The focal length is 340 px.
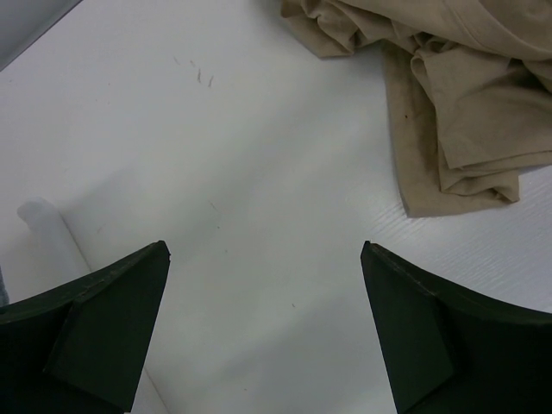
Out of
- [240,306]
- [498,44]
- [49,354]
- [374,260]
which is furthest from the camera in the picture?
[240,306]

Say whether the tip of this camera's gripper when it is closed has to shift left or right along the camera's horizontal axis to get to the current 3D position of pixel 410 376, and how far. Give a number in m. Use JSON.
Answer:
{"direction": "right", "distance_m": 0.044}

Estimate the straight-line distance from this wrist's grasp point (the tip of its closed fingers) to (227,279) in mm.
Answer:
207

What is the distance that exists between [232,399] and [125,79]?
1.264 feet

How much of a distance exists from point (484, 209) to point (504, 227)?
0.022 metres

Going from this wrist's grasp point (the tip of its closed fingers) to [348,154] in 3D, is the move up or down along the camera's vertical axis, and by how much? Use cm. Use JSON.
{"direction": "up", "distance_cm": 7.0}

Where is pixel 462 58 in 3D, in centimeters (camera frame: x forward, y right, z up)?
(26.6, 14.6, 11.8)

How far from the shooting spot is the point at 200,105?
383 mm

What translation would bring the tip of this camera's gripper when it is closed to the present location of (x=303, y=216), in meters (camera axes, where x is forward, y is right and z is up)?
(0.184, 0.030, 0.009)

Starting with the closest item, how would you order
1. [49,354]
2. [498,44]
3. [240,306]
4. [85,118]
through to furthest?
[49,354] → [498,44] → [240,306] → [85,118]

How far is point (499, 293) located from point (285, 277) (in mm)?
185

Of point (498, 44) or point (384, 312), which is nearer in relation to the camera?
point (384, 312)

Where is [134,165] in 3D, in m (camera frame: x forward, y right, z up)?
(0.393, -0.169, 0.049)

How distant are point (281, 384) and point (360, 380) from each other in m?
0.072

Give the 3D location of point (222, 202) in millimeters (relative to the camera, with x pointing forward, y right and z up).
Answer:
(358, -60, 5)

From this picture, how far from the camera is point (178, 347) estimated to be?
0.345 metres

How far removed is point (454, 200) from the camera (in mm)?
297

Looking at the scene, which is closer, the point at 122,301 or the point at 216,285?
the point at 122,301

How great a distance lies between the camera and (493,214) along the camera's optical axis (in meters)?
0.291

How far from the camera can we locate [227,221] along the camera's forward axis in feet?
1.159

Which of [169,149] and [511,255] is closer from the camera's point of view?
[511,255]

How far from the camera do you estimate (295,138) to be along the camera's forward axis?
0.348m

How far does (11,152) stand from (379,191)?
473 millimetres

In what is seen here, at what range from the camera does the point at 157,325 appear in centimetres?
35.5

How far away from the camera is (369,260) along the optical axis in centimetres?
13.6

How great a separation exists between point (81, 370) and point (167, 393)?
0.995 feet

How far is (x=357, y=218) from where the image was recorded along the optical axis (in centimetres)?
32.0
